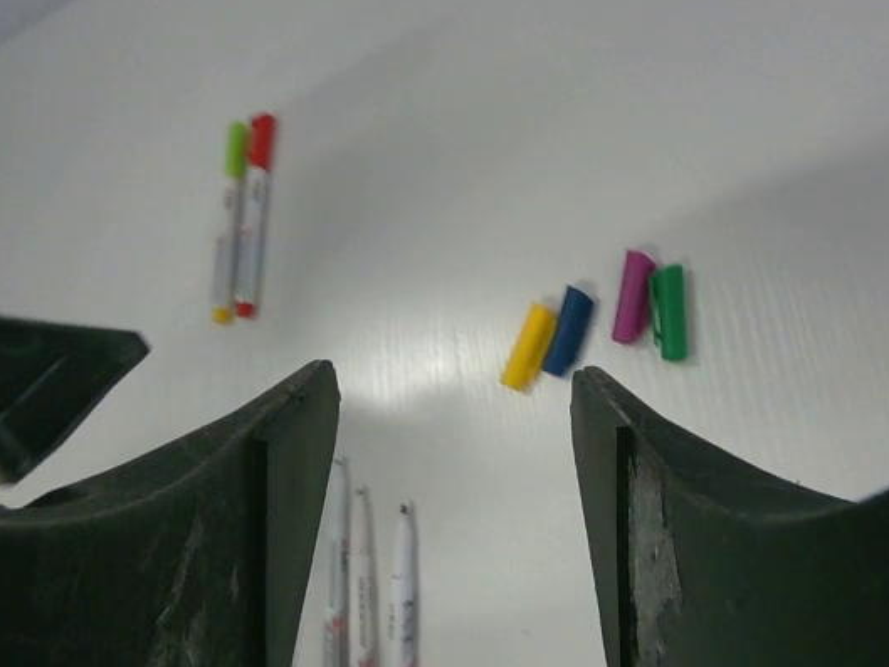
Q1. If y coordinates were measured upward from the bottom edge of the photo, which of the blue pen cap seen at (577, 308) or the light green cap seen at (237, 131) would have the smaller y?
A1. the blue pen cap

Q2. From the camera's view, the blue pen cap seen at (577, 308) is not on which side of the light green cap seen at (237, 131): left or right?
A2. left

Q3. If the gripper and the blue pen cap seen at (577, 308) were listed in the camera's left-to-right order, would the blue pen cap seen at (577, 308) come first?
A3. no

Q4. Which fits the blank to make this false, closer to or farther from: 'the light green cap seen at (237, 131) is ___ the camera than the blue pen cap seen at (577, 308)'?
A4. closer to

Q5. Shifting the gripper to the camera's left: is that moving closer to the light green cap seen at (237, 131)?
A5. yes

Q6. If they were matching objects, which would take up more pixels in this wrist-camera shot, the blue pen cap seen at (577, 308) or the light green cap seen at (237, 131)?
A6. the blue pen cap

